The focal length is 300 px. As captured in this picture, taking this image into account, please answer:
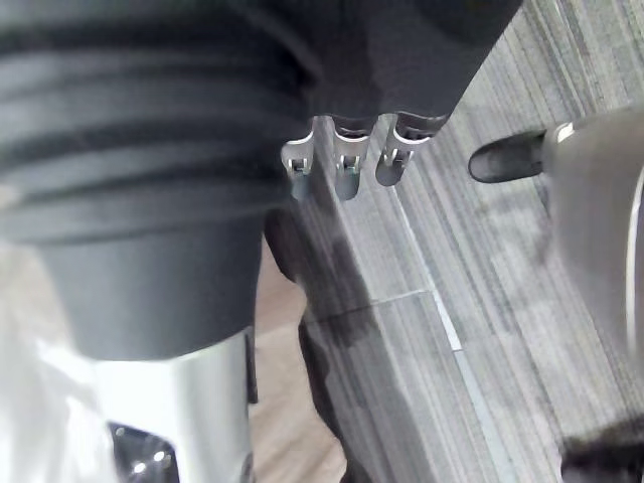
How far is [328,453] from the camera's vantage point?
1.422ft

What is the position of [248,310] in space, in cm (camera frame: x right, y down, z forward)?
(-1.3, 1.1, 6.2)

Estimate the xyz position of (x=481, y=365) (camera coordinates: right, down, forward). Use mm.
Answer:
(300, 200, 541)

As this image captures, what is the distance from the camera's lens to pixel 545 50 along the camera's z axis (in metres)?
0.451

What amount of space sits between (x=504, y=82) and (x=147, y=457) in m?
0.624

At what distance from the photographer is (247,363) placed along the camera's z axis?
64 mm

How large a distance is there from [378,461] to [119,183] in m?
0.785

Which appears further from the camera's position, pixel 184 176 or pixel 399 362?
pixel 399 362

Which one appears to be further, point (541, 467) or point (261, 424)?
point (541, 467)

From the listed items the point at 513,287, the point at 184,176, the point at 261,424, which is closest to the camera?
the point at 184,176

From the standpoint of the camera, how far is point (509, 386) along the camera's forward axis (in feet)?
1.719

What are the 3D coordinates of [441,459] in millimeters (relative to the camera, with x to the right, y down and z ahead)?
(250, 403, 593)

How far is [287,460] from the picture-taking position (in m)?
0.378

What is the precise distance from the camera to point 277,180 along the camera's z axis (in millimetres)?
60

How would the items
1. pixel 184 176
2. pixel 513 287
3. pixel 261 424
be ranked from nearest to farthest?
pixel 184 176, pixel 261 424, pixel 513 287

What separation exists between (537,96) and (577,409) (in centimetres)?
50.0

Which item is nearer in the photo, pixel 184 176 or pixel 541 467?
pixel 184 176

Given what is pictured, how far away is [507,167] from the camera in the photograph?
1.507 feet

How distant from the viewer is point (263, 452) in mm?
353

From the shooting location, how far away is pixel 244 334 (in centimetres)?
6.1

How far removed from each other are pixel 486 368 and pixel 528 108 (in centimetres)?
43.8

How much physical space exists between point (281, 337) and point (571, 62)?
0.584 meters

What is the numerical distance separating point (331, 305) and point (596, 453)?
50.4 centimetres
